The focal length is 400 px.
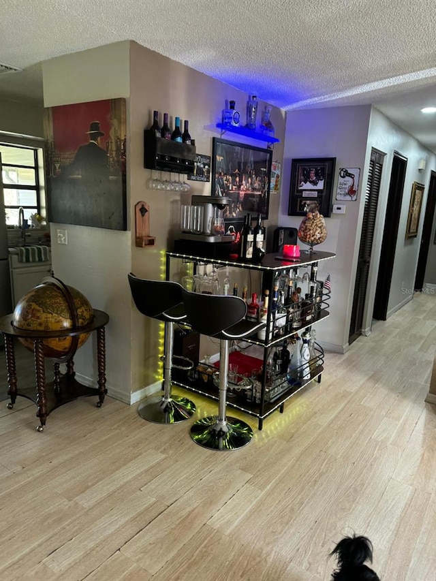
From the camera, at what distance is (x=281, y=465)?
7.82 ft

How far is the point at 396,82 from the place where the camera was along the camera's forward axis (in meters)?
3.10

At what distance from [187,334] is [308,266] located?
1.44 meters

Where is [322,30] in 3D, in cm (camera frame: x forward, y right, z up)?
(225, 59, 147)

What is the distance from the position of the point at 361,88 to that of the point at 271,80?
29.9 inches

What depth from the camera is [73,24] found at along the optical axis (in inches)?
90.8

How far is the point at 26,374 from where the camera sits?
342 centimetres

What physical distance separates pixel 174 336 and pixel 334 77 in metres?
2.36

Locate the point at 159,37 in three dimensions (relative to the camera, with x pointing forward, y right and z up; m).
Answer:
(2.42, -0.36, 1.53)

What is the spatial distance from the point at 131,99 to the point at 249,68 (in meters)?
0.95

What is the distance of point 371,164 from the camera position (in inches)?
160

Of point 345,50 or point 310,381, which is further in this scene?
point 310,381

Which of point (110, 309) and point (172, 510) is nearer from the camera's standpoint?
point (172, 510)

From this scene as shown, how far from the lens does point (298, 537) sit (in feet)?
6.12

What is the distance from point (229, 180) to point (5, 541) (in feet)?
9.64

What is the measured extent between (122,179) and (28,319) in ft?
3.59

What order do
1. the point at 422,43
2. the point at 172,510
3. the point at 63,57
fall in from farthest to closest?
the point at 63,57, the point at 422,43, the point at 172,510

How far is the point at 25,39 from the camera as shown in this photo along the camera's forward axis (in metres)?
2.58

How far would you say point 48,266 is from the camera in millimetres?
4457

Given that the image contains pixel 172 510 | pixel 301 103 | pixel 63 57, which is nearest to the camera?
pixel 172 510

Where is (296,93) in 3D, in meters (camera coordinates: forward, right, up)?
(3.56, 0.70, 1.75)

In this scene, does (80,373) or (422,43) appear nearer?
(422,43)

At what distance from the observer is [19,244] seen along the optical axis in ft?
15.5
